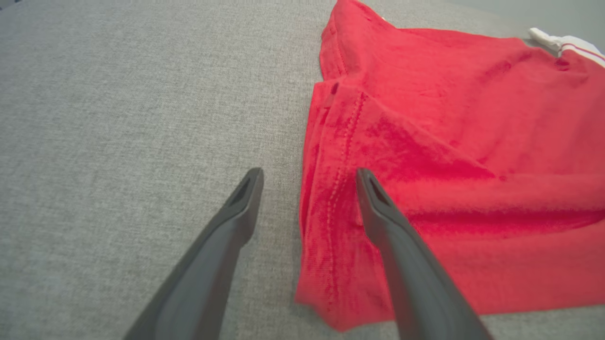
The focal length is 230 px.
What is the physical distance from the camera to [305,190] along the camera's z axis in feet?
0.36

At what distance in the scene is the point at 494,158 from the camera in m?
0.14

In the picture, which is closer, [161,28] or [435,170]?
[435,170]

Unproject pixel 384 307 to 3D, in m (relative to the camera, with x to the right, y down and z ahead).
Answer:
(0.035, 0.064, 0.098)

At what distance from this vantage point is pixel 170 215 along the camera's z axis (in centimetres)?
10.6

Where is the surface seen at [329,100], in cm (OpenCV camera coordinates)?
(1.4, -3.3, 12.8)

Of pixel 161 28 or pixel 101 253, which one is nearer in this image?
pixel 101 253

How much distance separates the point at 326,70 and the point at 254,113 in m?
0.06

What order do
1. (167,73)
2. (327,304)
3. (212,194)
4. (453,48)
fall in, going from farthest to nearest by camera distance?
(453,48), (167,73), (212,194), (327,304)

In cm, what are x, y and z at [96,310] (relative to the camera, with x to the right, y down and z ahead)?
(-8.4, 6.1, 8.6)

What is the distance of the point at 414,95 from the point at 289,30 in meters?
0.12

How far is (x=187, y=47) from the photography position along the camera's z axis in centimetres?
17.2

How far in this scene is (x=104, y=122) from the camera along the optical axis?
0.13m

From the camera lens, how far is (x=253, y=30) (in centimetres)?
19.3

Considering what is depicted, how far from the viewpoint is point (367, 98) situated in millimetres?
117

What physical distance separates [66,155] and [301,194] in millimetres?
125

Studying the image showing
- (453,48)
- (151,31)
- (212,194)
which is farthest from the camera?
(453,48)

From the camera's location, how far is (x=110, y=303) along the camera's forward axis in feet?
0.29

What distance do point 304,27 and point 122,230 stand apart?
202 millimetres

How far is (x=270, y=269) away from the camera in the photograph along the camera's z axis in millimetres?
101

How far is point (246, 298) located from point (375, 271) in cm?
5.7

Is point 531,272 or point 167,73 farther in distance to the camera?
point 167,73

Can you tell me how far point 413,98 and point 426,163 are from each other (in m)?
0.06
